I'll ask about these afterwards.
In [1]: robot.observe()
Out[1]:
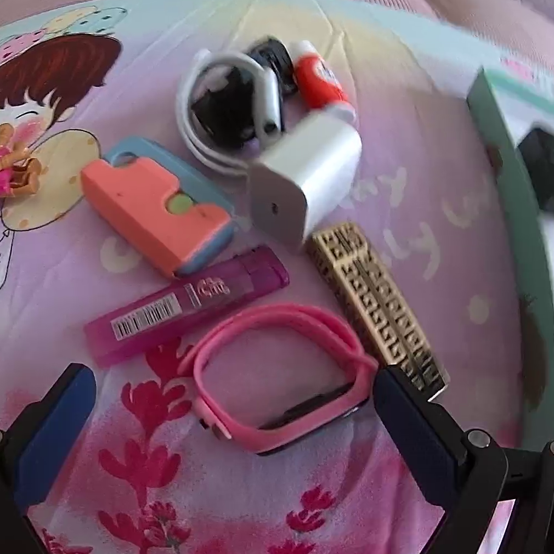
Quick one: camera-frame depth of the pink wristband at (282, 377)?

0.119 metres

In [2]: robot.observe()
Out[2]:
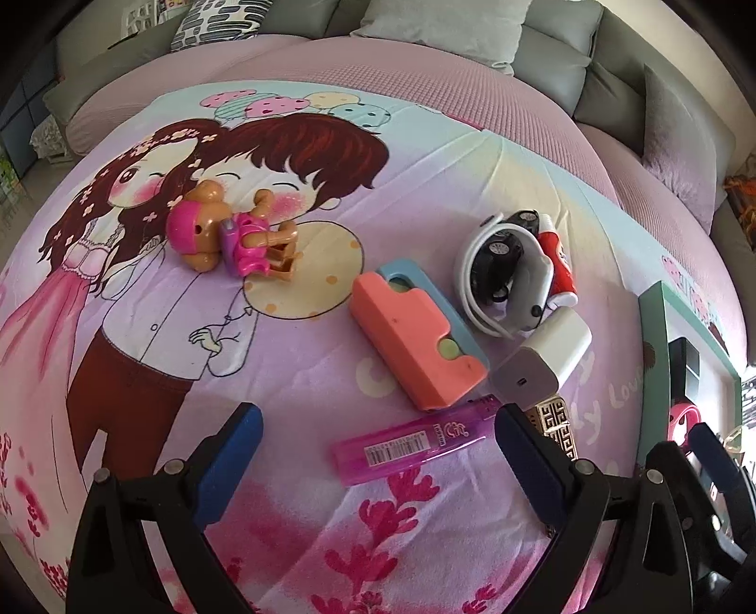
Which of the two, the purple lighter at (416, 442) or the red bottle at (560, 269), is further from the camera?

the red bottle

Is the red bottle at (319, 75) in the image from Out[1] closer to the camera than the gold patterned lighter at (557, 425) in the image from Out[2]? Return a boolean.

false

